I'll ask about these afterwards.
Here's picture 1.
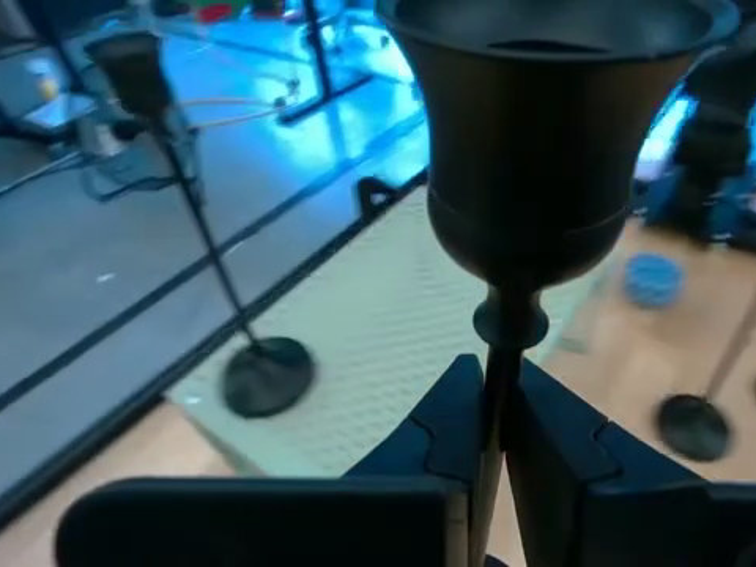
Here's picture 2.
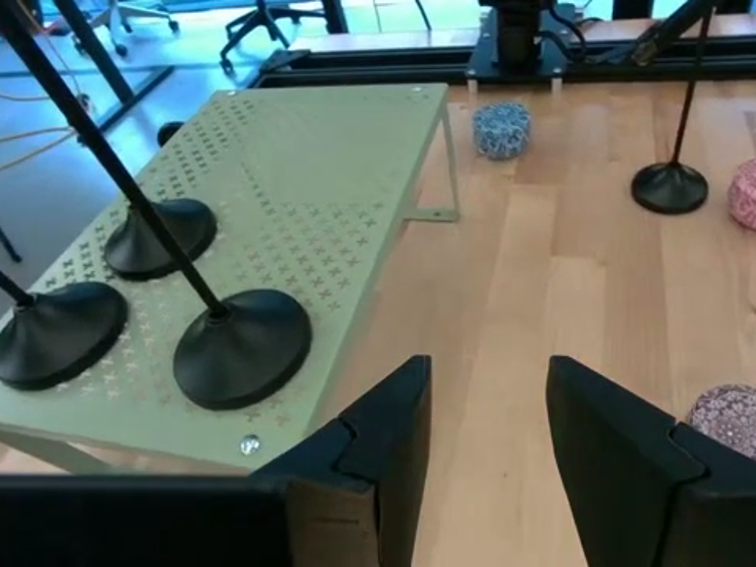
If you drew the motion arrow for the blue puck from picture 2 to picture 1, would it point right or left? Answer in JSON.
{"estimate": "right"}
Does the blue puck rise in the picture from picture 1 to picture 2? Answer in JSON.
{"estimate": "yes"}
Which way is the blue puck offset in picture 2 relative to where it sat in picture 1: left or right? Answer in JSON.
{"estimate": "left"}
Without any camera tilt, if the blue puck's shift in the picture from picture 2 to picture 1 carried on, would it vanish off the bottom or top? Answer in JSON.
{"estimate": "bottom"}
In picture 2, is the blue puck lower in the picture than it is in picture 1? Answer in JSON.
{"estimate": "no"}
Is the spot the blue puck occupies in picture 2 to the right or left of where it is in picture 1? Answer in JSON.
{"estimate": "left"}
